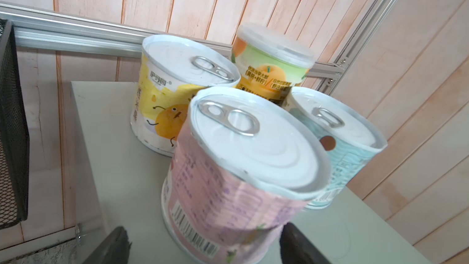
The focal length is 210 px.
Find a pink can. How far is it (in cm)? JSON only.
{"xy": [250, 168], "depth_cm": 8.4}
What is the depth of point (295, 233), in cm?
8.4
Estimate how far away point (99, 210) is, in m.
0.114
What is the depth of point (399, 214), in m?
0.572
